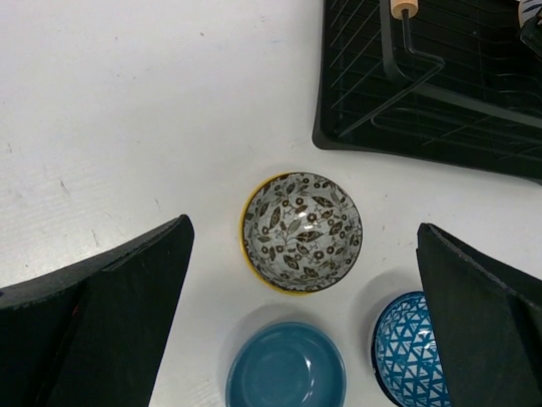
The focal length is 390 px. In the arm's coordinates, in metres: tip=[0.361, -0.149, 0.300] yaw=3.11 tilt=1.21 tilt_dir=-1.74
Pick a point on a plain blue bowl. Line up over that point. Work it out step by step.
Plain blue bowl: pixel (286, 379)
Going straight down, the gripper lands at: (215, 277)
Gap right in the picture ≈ 0.079 m
Gap up in the picture ≈ -0.100 m
Picture right, in the arm's axes = (cos(yaw), sin(yaw)) = (cos(3.11), sin(3.11)) = (-1.000, 0.032)
Picture up, in the arm's axes = (-sin(yaw), cos(yaw)) = (-0.032, -1.000)
Move = gap right * picture right + gap up * picture up = 0.079 * (-1.000, 0.032) + (-0.100) * (-0.032, -1.000) = (-0.076, 0.103) m
Target = tip + move = (0.361, -0.149) + (-0.076, 0.103) = (0.285, -0.046) m
Distance to move = sqrt((-0.076)^2 + 0.103^2) = 0.128 m
Already lined up (within 0.02 m)? 0.128 >= 0.02, so no
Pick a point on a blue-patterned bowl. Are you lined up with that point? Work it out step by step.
Blue-patterned bowl: pixel (406, 366)
Going straight down, the gripper lands at: (215, 277)
Gap right in the picture ≈ 0.191 m
Gap up in the picture ≈ -0.085 m
Picture right, in the arm's axes = (cos(yaw), sin(yaw)) = (cos(3.11), sin(3.11)) = (-1.000, 0.032)
Picture up, in the arm's axes = (-sin(yaw), cos(yaw)) = (-0.032, -1.000)
Move = gap right * picture right + gap up * picture up = 0.191 * (-1.000, 0.032) + (-0.085) * (-0.032, -1.000) = (-0.188, 0.091) m
Target = tip + move = (0.361, -0.149) + (-0.188, 0.091) = (0.173, -0.058) m
Distance to move = sqrt((-0.188)^2 + 0.091^2) = 0.209 m
Lined up (within 0.02 m)? 0.209 >= 0.02, so no
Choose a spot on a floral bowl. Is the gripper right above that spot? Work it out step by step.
Floral bowl: pixel (302, 231)
Going straight down, the gripper lands at: (215, 277)
Gap right in the picture ≈ 0.084 m
Gap up in the picture ≈ 0.051 m
Picture right, in the arm's axes = (cos(yaw), sin(yaw)) = (cos(3.11), sin(3.11)) = (-1.000, 0.032)
Picture up, in the arm's axes = (-sin(yaw), cos(yaw)) = (-0.032, -1.000)
Move = gap right * picture right + gap up * picture up = 0.084 * (-1.000, 0.032) + 0.051 * (-0.032, -1.000) = (-0.086, -0.048) m
Target = tip + move = (0.361, -0.149) + (-0.086, -0.048) = (0.275, -0.197) m
Distance to move = sqrt((-0.086)^2 + (-0.048)^2) = 0.098 m
Lined up (within 0.02 m)? 0.098 >= 0.02, so no
